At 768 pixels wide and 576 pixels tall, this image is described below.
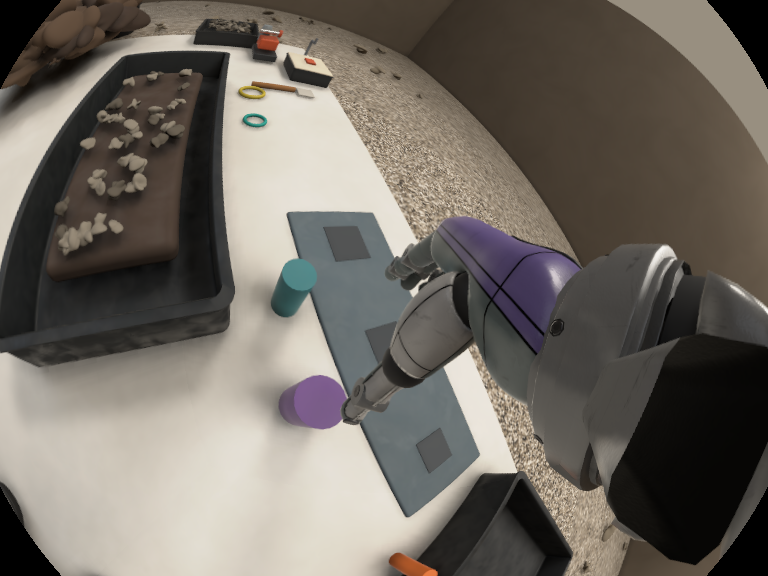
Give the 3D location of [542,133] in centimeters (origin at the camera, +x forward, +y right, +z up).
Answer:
(176.3, 143.5, 139.9)

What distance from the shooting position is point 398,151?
80.0cm

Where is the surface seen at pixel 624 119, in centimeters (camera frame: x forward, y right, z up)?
(113.3, 195.0, 136.7)

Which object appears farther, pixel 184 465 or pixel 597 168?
pixel 597 168

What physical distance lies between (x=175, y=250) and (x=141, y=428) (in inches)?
9.03

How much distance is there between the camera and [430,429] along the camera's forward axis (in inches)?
15.22

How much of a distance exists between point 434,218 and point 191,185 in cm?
59.9

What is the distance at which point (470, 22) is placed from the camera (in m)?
1.830

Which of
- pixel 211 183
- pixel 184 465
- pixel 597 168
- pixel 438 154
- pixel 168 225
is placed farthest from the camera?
pixel 597 168

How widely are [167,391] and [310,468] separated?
8.16 inches

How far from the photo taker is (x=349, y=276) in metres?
0.444

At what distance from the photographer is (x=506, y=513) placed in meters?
0.365

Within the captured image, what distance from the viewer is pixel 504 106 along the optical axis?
1.959m

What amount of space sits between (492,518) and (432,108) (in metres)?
1.933

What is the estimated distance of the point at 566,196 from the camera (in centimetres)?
175.3

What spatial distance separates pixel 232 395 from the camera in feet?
0.884

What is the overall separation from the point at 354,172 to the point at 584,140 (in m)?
2.191

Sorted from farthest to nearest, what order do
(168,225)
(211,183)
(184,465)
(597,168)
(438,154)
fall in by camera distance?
(597,168) > (438,154) > (211,183) > (168,225) > (184,465)

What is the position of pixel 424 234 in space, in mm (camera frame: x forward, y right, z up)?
(641, 102, 135)

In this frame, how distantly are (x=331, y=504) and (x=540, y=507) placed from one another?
0.411m

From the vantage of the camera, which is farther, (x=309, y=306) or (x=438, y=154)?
(x=438, y=154)

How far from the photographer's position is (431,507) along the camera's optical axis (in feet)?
1.048

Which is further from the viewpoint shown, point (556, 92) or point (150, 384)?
point (556, 92)
